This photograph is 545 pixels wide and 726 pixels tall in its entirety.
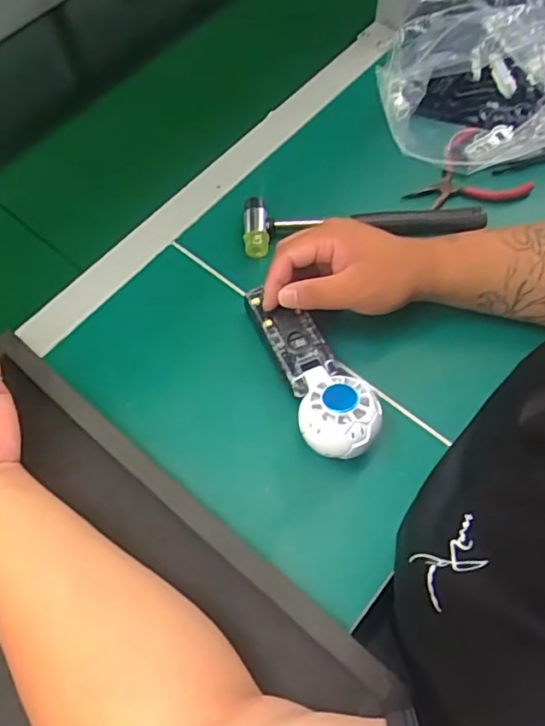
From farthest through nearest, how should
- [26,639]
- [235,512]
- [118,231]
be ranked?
[118,231] → [235,512] → [26,639]

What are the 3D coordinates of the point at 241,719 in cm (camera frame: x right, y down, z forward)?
(-1.7, 19.5, 31.1)

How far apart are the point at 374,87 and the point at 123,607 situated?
0.590 meters

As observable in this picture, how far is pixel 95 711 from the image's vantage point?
12.53 inches

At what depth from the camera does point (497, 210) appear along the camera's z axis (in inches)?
23.30

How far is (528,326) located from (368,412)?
189 millimetres

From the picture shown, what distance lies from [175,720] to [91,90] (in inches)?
56.80

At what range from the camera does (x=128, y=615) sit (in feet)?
1.180

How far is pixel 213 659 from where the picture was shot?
353 mm

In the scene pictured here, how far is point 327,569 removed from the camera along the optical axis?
0.437 meters

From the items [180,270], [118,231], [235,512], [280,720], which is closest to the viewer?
[280,720]

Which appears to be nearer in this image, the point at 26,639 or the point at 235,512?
the point at 26,639

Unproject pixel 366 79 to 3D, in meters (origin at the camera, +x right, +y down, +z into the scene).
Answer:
(0.109, -0.327, 0.655)

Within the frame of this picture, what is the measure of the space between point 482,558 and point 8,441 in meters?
0.330

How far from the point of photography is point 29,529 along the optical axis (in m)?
0.380

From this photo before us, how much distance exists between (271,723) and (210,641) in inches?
3.15

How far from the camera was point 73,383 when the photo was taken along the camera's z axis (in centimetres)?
49.2

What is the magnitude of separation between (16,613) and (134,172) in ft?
2.339

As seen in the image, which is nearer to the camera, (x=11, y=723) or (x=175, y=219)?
(x=11, y=723)

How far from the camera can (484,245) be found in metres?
0.474

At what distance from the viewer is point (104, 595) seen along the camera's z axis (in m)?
0.365

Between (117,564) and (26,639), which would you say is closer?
(26,639)

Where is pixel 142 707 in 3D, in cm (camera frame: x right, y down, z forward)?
(-7.3, 19.3, 32.0)
